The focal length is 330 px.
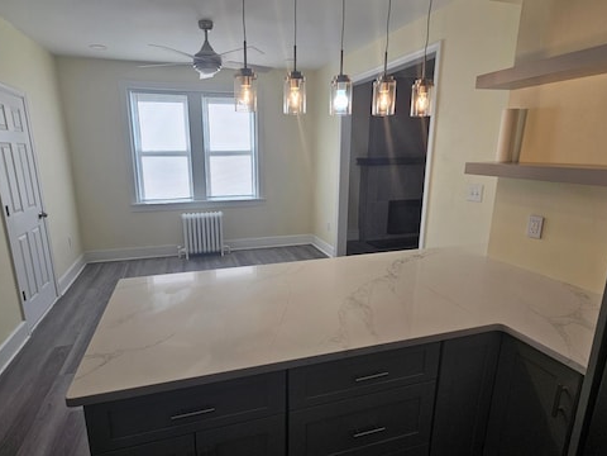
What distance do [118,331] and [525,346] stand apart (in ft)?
4.80

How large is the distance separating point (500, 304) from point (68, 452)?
2.20 metres

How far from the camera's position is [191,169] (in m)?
4.60

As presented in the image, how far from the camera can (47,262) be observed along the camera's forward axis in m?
3.13

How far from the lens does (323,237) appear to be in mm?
5092

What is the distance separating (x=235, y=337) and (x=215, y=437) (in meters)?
0.30

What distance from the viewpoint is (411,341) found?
1170 mm

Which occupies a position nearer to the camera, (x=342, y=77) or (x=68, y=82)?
(x=342, y=77)

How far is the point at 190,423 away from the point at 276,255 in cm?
388

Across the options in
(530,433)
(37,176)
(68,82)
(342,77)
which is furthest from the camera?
(68,82)

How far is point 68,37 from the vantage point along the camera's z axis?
10.1ft

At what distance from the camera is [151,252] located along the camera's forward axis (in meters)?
4.60

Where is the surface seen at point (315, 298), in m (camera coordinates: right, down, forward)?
(0.04, 0.30, 1.45)

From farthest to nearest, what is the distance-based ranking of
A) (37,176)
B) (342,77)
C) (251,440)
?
(37,176) → (342,77) → (251,440)

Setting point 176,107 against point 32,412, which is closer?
point 32,412

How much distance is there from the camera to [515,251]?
1956mm

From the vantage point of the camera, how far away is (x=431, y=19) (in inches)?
108

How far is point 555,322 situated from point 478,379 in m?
0.36

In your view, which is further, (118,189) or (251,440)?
(118,189)

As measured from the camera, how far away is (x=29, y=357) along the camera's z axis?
7.73 feet

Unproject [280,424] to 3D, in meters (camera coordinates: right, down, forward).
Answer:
(-0.08, 0.65, 1.09)

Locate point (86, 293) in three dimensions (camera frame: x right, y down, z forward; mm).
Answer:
(-2378, 711, 3440)

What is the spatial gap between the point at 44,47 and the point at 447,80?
406 centimetres
